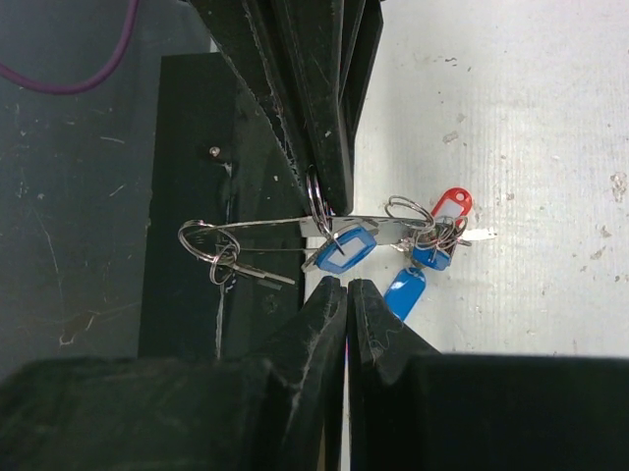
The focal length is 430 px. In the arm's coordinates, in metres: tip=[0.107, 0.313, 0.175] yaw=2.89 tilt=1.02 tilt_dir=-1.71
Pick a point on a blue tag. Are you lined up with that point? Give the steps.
Blue tag: at (402, 294)
Going straight down, the gripper lands at: (389, 290)
Offset right in the picture ≈ 0.009 m
Offset up in the picture ≈ -0.003 m
Picture right, in the arm's axes = (cos(yaw), sin(yaw)) = (cos(2.89), sin(2.89)) = (-0.969, 0.249)
Picture up, in the arm's axes = (-sin(yaw), cos(yaw)) = (-0.249, -0.969)
Move = offset right × picture right + offset up × picture up = 0.009 × (-0.969, 0.249) + (-0.003) × (-0.249, -0.969) = (-0.008, 0.005) m
New position = tip + move = (0.107, 0.313) + (-0.008, 0.005) = (0.099, 0.318) m
Distance to move = √((-0.008)² + 0.005²) = 0.009 m
Lined up (within 0.02 m)? 0.009 < 0.02, so yes
